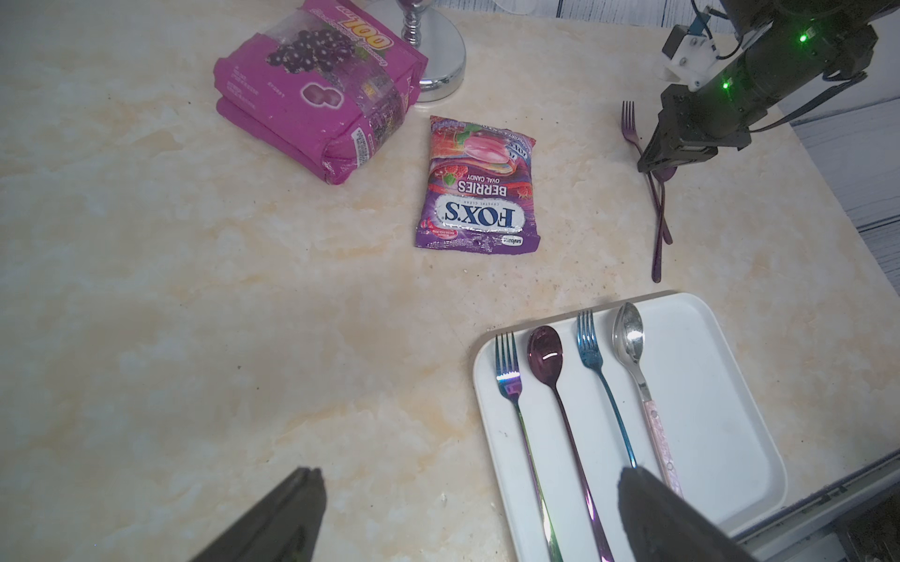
1. Does the pink handle lie closer than 100 mm to the tips of the claw? Yes or no?
No
2. Along the approach direction, how far is the spoon located at (545, 346) past the fingertips?
In the pointing direction, the distance still to close between the jaws and the spoon located at (545, 346) is 181 mm.
3. How far is the fingertip position from the blue fork located at (586, 334)?
From the fingertips, the distance to the blue fork located at (586, 334) comes to 268 mm.
4. From fingertips to the purple candy bag located at (479, 203), what's the distance?
The gap between the jaw tips and the purple candy bag located at (479, 203) is about 266 mm.
5. Side of the spoon located at (545, 346) with respect to the end effector: left or right?
In this image, the spoon located at (545, 346) sits on the gripper's right.
